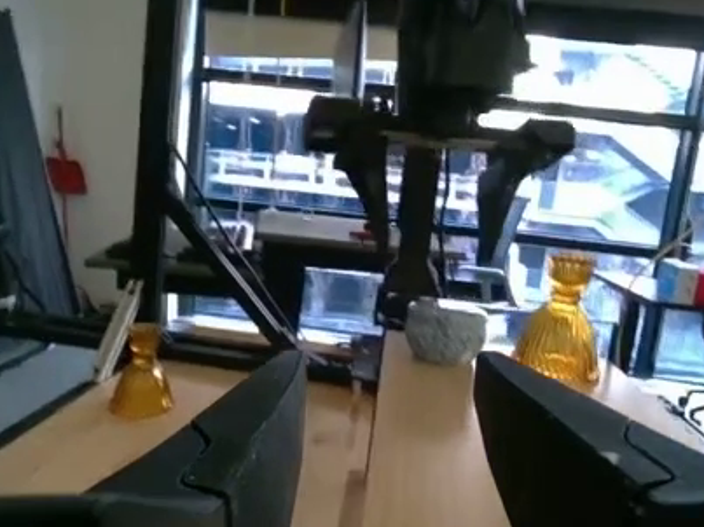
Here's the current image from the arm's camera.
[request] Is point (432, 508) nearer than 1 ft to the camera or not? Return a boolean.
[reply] true
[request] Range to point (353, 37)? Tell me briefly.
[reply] The depth is 4.2 ft.
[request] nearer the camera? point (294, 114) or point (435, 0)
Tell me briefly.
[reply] Looks like point (435, 0).
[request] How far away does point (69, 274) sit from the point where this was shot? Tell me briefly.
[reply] It's roughly 11.5 ft from the lens.
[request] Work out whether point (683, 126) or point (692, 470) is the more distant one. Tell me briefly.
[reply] That would be point (683, 126).
